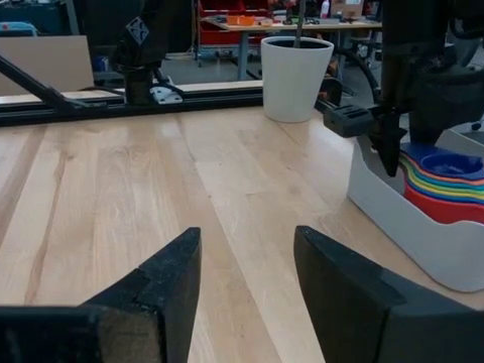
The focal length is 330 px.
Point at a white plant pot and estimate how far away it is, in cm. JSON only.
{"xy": [295, 66], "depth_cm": 55.9}
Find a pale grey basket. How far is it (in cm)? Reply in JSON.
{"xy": [474, 256], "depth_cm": 27.5}
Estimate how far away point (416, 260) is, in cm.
32.6
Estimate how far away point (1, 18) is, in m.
1.93
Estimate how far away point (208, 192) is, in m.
0.43
